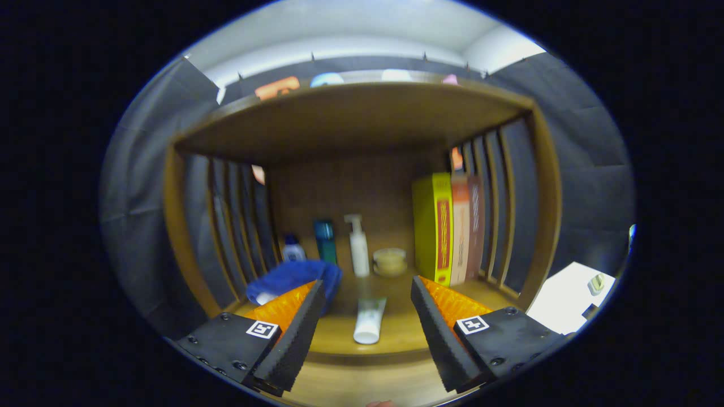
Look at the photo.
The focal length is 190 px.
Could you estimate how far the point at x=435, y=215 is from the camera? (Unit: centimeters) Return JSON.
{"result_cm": 38.9}
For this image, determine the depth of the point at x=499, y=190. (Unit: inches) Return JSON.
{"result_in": 14.3}
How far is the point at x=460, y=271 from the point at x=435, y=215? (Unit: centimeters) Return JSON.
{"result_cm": 18.0}
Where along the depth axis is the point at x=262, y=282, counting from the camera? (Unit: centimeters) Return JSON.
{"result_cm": 36.0}
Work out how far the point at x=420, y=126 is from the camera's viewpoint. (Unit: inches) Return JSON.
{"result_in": 13.1}
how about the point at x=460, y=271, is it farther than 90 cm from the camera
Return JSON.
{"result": false}
